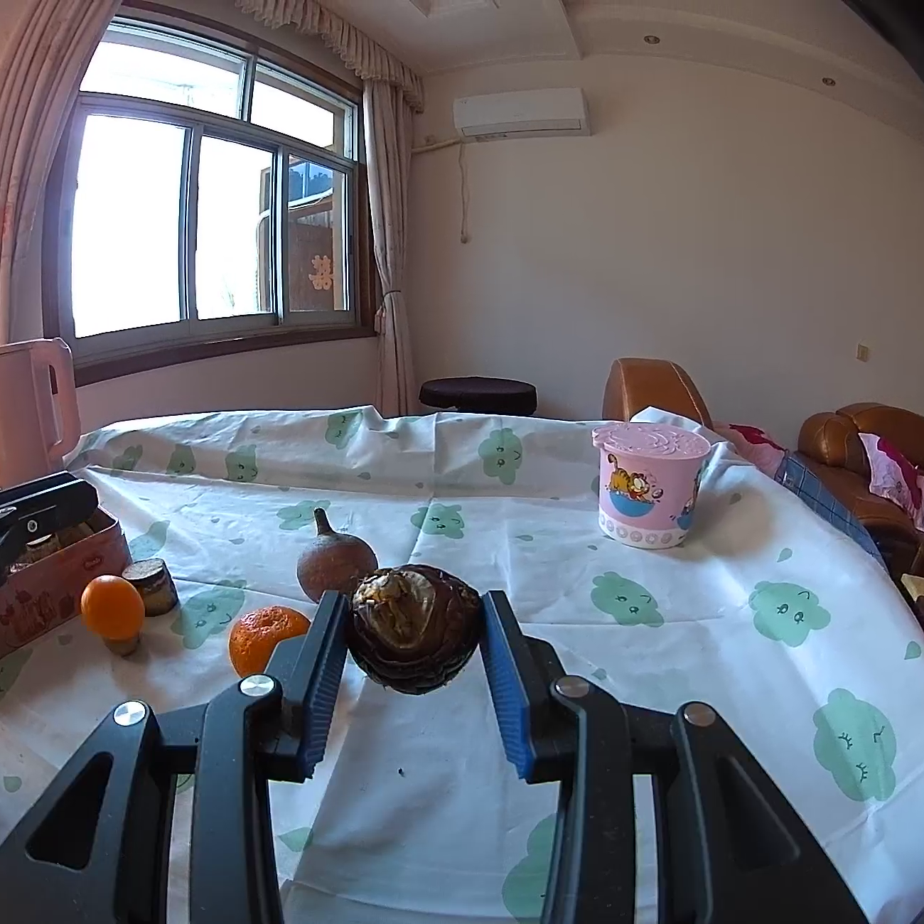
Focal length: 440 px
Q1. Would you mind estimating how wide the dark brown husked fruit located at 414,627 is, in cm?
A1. 3.5cm

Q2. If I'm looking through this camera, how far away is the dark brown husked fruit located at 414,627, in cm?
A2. 10.5cm

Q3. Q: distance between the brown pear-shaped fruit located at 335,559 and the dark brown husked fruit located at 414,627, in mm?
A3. 148mm

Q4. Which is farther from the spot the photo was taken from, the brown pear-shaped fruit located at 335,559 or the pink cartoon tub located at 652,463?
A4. The pink cartoon tub

